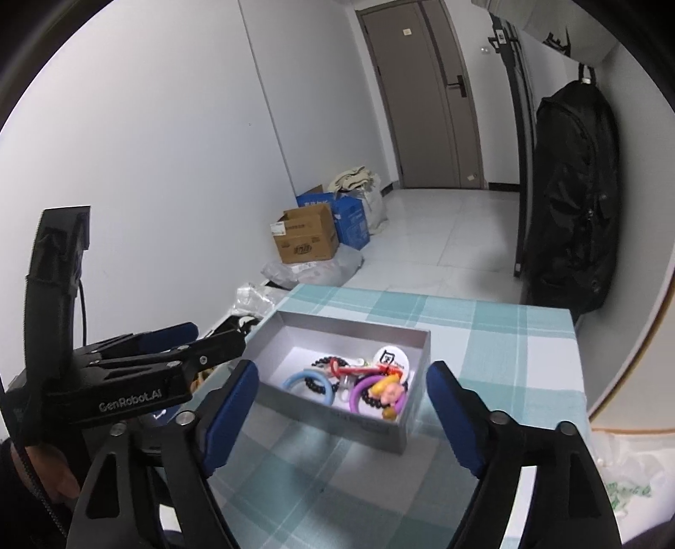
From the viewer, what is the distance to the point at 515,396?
7.28 inches

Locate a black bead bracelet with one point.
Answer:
(322, 361)

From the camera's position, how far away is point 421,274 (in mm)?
1154

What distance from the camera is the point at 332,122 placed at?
160.4 cm

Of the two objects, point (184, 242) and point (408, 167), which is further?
point (408, 167)

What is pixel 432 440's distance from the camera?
18.1cm

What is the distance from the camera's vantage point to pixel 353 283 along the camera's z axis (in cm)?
121.6

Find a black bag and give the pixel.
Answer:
[570, 190]

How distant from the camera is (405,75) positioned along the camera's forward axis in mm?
1799

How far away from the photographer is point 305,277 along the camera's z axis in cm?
112.6

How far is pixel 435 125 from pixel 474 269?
5.241 ft

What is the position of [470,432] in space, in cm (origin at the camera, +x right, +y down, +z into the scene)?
(4.1, 4.8, 6.2)

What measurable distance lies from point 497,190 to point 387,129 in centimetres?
115.8

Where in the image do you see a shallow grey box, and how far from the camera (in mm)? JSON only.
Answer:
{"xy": [329, 417], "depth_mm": 187}

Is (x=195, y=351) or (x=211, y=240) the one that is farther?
(x=211, y=240)

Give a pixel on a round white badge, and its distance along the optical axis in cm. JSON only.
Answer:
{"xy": [390, 357], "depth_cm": 24.4}

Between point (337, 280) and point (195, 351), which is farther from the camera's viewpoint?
point (337, 280)

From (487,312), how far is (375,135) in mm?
2251

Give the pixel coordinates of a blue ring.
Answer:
(295, 379)

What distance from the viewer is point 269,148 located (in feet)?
3.92

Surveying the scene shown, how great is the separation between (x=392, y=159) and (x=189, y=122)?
1.95 m

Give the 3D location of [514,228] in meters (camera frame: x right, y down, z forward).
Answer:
(1.075, -0.300, 1.321)

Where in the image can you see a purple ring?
(358,390)
